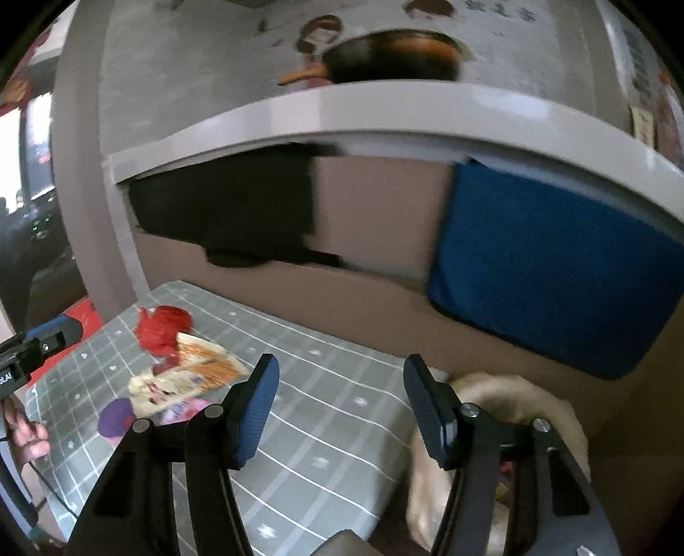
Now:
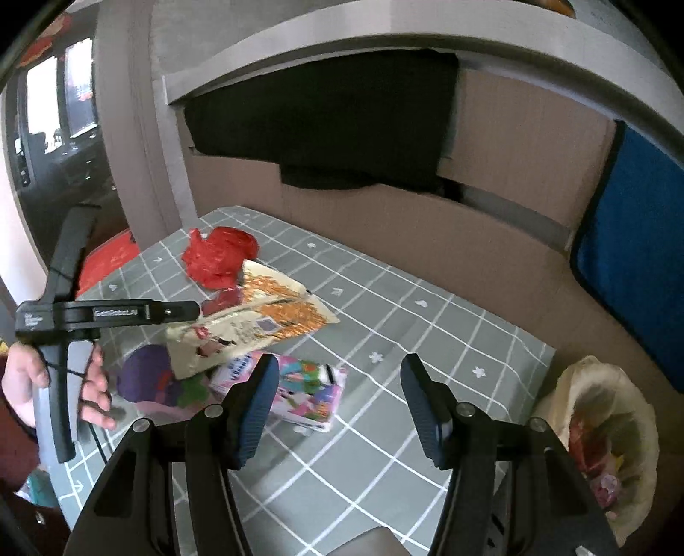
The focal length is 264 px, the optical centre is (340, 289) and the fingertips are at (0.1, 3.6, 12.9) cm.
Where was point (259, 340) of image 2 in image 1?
[191, 391]
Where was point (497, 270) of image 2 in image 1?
[372, 316]
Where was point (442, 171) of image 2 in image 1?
[312, 246]
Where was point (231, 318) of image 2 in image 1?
[171, 376]
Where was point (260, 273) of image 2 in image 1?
[190, 341]
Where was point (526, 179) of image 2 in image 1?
[375, 239]
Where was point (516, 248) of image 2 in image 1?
[381, 296]
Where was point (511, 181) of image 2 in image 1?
[364, 244]
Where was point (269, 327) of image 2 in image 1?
[198, 382]
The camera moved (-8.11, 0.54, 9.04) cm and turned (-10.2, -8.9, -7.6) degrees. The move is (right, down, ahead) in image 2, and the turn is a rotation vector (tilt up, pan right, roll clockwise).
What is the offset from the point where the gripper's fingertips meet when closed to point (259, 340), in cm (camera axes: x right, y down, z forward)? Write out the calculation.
Match in image 1: (191, 391)
Lens distortion: too large to triangulate
Estimated depth: about 23.0 cm
Right of the camera: about -7.5 cm
Down from the camera: about 4.7 cm
Offset = (right, down, depth) - fingertips = (-7.5, 4.7, 23.0) - (0.1, 3.6, 12.9) = (-7.6, 1.1, 10.1) cm
Between the fingers? no
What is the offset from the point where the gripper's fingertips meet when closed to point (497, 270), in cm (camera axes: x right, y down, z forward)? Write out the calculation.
Match in image 1: (372, 316)
Lens distortion: too large to triangulate
Estimated depth: about 26.5 cm
Right of the camera: about 18.2 cm
Down from the camera: about -2.2 cm
Offset = (right, down, depth) - fingertips = (18.2, -2.2, 26.5) - (0.1, 3.6, 12.9) = (18.1, -5.8, 13.6) cm
Between the fingers? no
